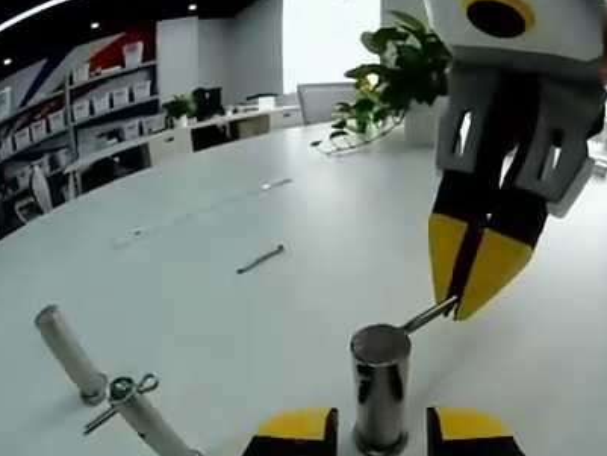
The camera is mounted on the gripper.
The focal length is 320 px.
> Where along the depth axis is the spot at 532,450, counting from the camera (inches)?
It's about 3.6 in away.
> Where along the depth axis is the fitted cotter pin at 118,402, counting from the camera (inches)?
It's about 3.4 in away.
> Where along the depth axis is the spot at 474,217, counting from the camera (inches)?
It's about 5.0 in away.
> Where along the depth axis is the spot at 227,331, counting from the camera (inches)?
It's about 8.2 in away.
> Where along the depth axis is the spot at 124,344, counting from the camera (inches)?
It's about 8.1 in away.
